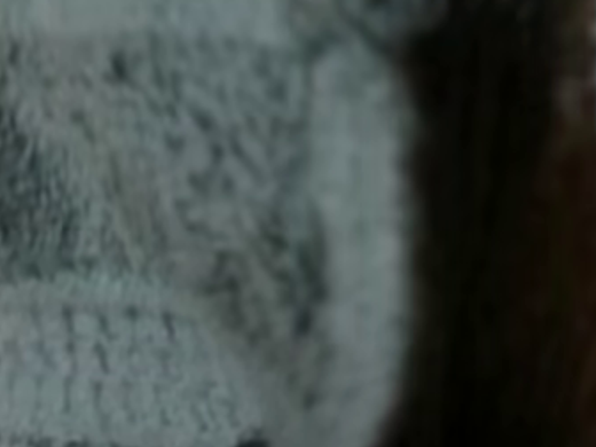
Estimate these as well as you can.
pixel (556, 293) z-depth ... 10.5 centimetres
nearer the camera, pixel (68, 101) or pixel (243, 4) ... pixel (243, 4)
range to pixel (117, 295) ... 14.6 centimetres
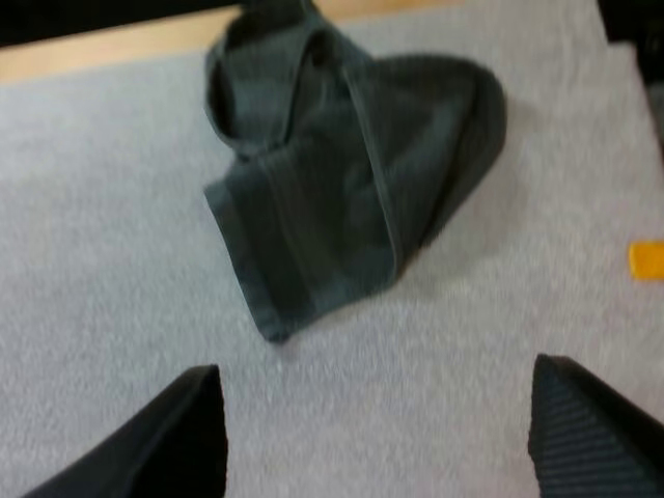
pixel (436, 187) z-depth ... 48.6 centimetres
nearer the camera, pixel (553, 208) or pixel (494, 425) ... pixel (494, 425)
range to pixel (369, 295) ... 47.5 centimetres
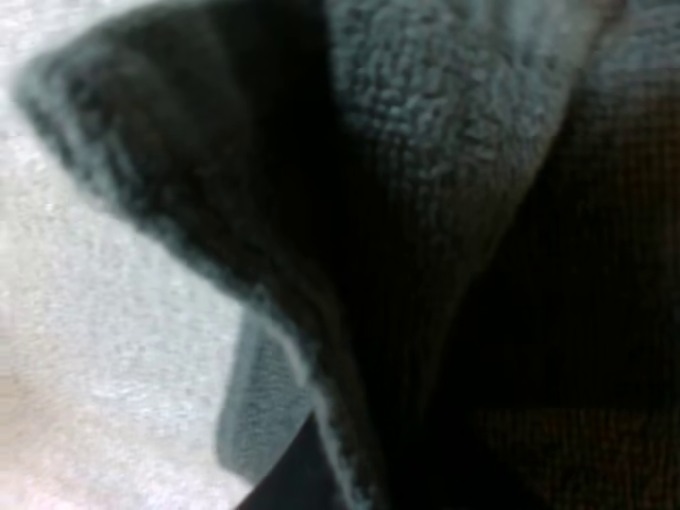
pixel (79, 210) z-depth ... 23.5 centimetres
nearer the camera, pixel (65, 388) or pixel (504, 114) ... pixel (504, 114)
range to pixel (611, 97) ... 12.7 centimetres
